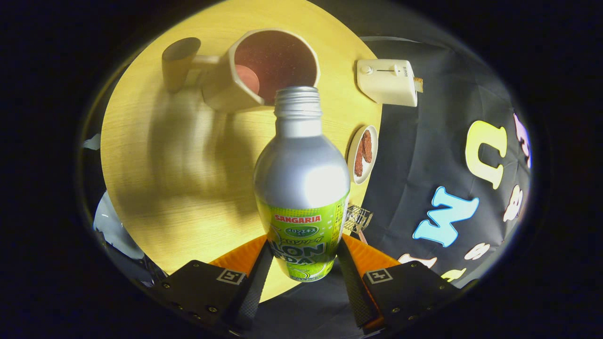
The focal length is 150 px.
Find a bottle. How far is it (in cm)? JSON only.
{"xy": [301, 183], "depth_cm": 7.7}
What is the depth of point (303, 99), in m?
0.074
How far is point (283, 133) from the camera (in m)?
0.083
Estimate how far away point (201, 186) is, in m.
0.191
